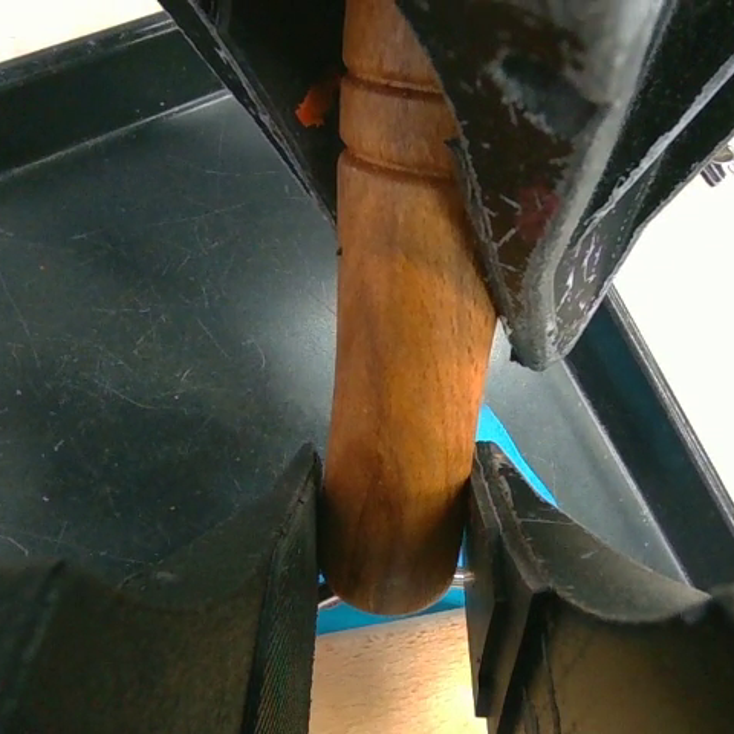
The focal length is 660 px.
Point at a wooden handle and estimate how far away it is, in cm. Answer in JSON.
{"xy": [418, 317], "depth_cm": 9.9}
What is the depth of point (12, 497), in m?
0.170
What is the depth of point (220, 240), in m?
0.197
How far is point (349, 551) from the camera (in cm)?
12.0
